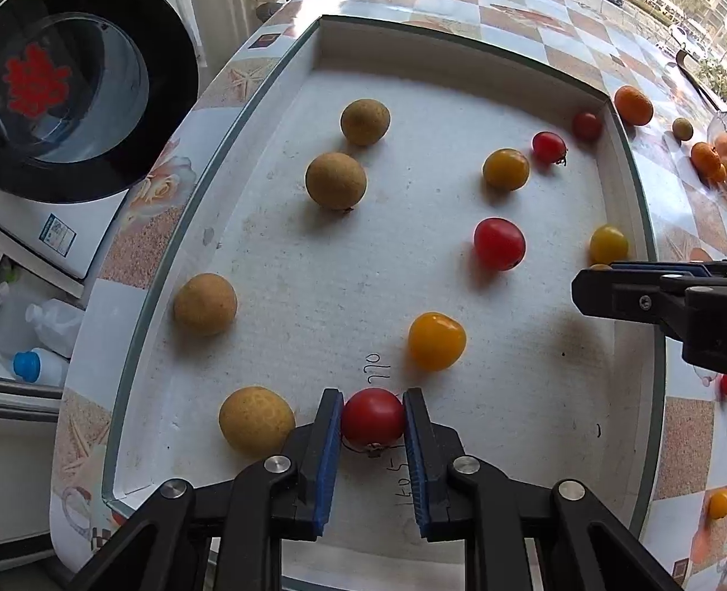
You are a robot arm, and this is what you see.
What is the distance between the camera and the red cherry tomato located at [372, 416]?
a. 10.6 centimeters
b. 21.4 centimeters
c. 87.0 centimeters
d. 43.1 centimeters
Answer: a
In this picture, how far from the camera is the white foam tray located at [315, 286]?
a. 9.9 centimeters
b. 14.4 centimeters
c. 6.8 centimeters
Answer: b
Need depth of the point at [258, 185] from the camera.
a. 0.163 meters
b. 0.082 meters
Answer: a
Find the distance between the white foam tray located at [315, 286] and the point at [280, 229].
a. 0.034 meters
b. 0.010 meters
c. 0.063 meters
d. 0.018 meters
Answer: a
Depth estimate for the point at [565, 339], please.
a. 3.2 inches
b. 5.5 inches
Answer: b
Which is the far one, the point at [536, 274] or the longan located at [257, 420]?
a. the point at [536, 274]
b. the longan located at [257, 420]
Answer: a
